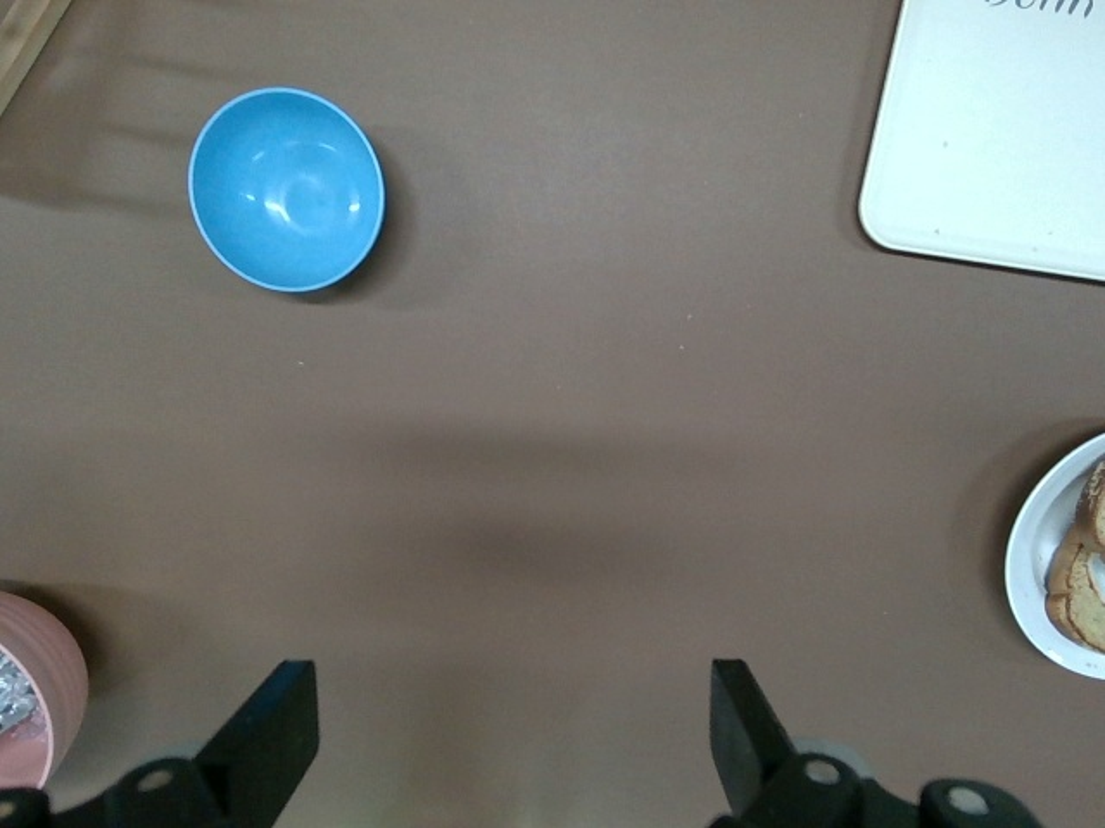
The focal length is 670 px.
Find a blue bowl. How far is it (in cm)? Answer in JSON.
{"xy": [285, 180], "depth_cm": 49.1}
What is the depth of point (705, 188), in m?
0.504
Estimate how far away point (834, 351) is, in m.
0.527
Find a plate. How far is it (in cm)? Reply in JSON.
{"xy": [1045, 518], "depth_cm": 54.2}
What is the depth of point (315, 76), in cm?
49.0
